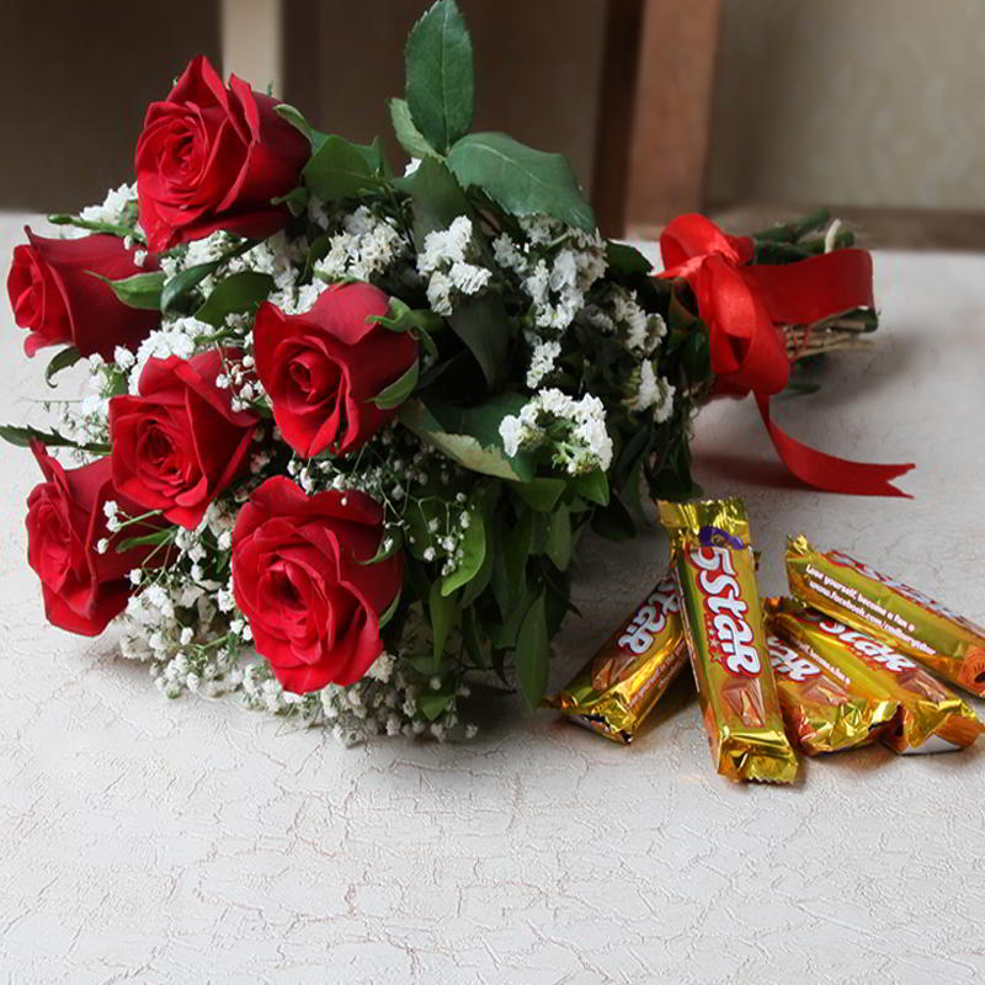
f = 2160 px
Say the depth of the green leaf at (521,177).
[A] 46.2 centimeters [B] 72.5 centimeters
B
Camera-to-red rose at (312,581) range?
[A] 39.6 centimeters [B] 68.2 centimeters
B
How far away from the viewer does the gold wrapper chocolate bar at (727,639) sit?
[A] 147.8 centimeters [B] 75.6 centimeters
B
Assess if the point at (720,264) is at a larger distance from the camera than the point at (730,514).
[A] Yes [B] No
A
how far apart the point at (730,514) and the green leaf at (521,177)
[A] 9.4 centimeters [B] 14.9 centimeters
B
